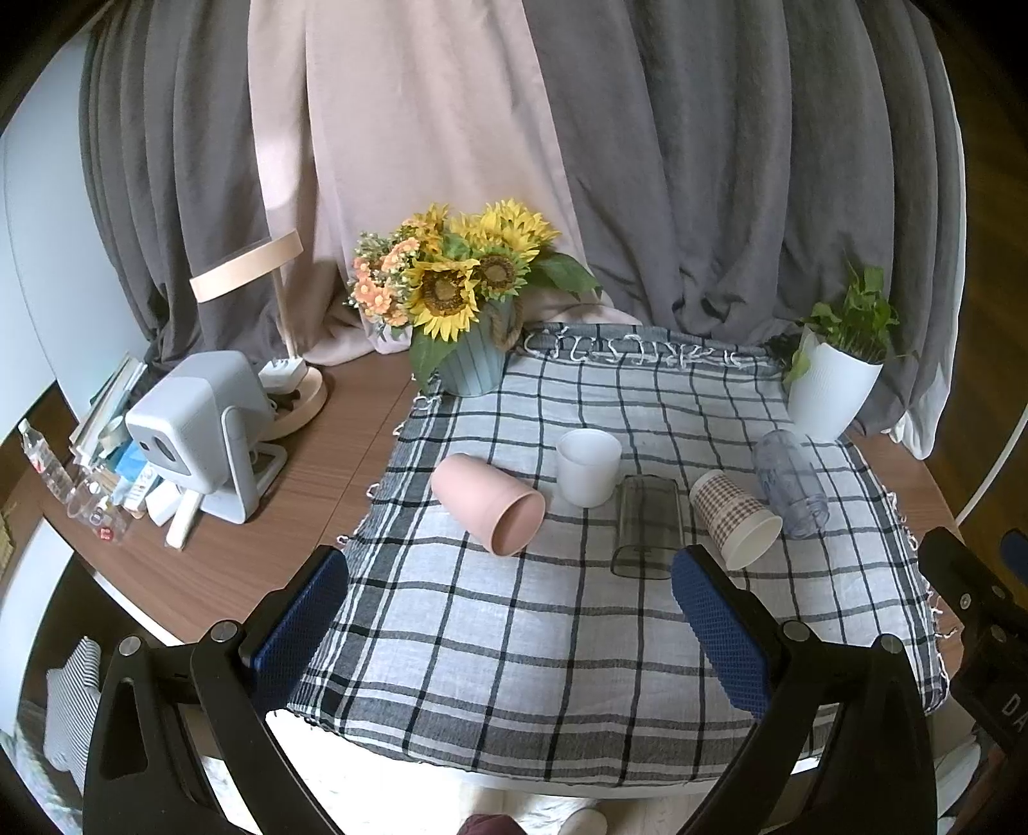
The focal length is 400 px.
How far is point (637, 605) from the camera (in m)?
0.329
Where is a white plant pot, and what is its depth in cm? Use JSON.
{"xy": [829, 392], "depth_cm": 41.3}
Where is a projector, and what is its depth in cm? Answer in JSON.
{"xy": [198, 437], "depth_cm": 33.1}
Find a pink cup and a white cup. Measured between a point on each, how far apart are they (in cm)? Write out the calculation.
Pink cup: at (487, 507), depth ≈ 34.7 cm
White cup: at (586, 465), depth ≈ 37.5 cm
Gap across the image ≈ 10.0 cm
Depth gap = 37.5 - 34.7 = 2.8 cm
Straight-line distance = √(gap across the image² + depth gap²) = √(10.0² + 2.8²) = 10.4 cm
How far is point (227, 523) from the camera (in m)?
0.421
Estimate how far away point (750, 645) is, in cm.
6.1
